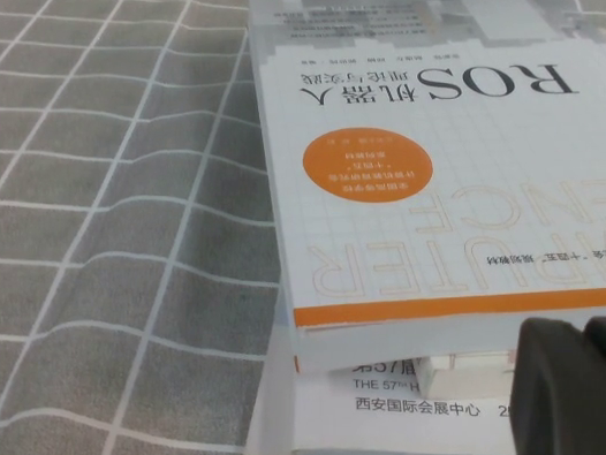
In this picture, how far from the camera is the spot at column 194, row 217? 0.333 m.
Tell me if the spot at column 1, row 394 is beyond 0.42 m from the camera. No
If you measured from the camera, how much farther would the spot at column 105, row 92 be than the spot at column 555, row 199? It's 0.160 m farther away.
How do the spot at column 95, row 144 and the spot at column 262, row 262 compare, which is closer to the camera? Should be the spot at column 262, row 262.
